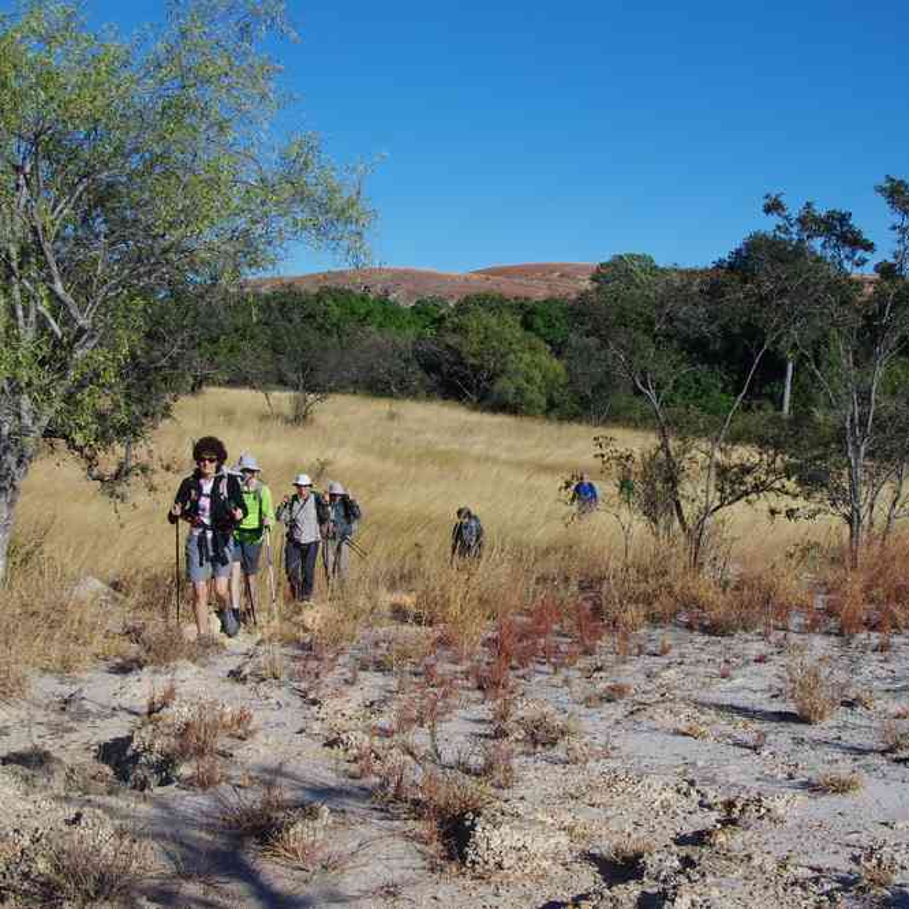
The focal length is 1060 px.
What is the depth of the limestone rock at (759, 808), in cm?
488.7
